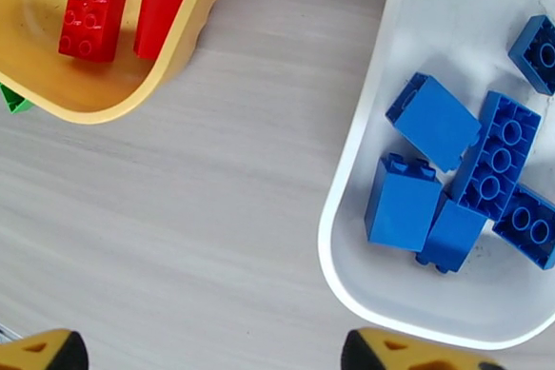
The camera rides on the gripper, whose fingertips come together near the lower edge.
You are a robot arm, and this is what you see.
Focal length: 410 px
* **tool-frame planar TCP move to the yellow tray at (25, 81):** Left: 109 mm, then up: 31 mm
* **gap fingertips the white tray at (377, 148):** 156 mm
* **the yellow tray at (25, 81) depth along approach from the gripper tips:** 136 mm
